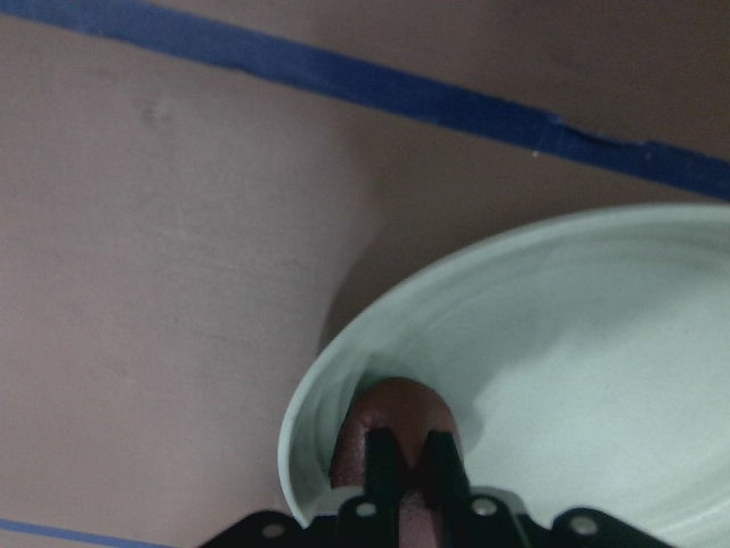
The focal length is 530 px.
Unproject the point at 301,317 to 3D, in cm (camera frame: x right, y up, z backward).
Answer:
(-2.1, -1.4, -16.3)

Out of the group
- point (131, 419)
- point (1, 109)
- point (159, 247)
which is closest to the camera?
point (1, 109)

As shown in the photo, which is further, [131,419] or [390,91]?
[131,419]

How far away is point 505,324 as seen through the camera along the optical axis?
0.517ft

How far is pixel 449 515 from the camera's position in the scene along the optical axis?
4.44 inches

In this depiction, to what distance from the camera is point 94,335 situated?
171mm

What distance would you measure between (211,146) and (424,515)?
0.11m

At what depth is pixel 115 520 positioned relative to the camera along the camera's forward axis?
0.788 ft

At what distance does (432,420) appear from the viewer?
162mm

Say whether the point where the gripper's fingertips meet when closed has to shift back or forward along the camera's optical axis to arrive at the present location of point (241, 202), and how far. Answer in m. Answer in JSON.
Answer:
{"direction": "back", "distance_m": 0.020}

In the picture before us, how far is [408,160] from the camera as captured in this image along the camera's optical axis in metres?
0.13

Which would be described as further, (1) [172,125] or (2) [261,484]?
(2) [261,484]

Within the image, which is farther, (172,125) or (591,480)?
(591,480)

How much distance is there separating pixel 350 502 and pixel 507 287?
7.1 centimetres

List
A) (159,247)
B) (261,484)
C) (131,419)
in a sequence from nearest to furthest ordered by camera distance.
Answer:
1. (159,247)
2. (131,419)
3. (261,484)

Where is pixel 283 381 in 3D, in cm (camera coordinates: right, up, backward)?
(-3.0, -3.7, -18.1)

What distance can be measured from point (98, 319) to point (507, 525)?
0.13 metres

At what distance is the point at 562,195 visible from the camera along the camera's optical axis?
0.443 ft

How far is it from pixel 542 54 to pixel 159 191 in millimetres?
100

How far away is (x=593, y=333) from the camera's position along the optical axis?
0.522ft

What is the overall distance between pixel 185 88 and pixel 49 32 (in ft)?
0.10

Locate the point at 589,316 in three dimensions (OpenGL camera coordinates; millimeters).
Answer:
(64, -13, -155)

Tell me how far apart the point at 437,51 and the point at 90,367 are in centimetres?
15.1

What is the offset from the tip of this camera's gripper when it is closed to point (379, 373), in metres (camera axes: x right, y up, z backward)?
(-0.009, 0.026, -0.008)

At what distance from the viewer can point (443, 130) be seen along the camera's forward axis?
0.13m

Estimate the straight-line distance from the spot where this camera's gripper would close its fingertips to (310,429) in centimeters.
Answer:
3.3

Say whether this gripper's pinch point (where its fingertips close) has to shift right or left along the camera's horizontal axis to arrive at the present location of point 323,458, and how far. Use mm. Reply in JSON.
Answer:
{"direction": "left", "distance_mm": 28}
